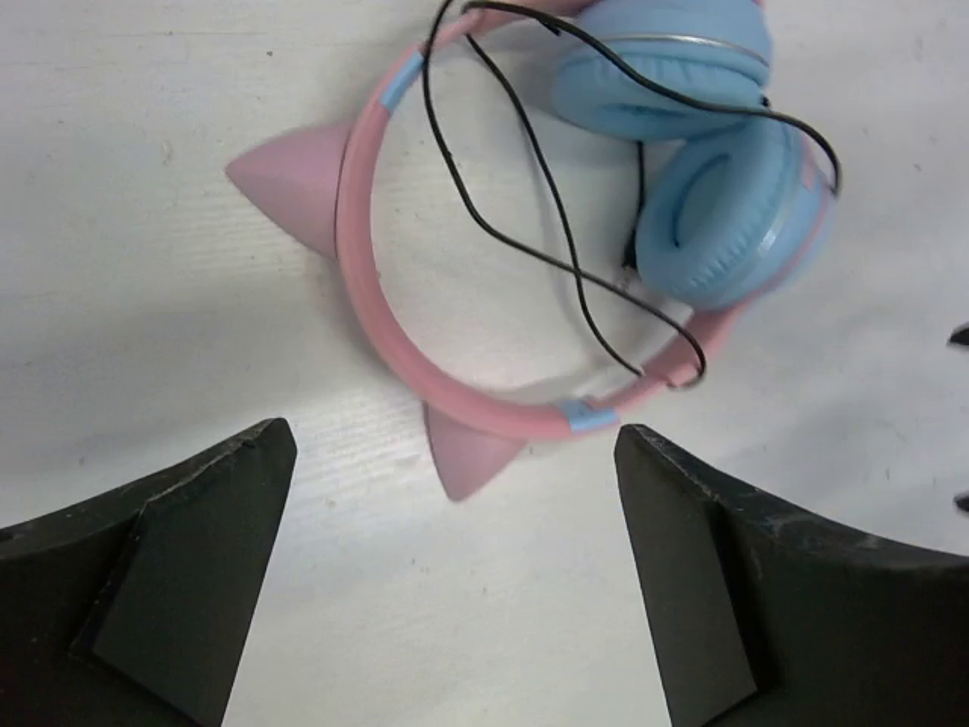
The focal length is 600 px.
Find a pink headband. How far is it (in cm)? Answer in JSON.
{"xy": [308, 170], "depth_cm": 23.3}
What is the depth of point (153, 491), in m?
0.098
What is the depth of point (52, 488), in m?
0.215
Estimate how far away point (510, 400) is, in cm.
27.8
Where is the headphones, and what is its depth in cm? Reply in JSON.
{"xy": [735, 215], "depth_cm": 23.0}
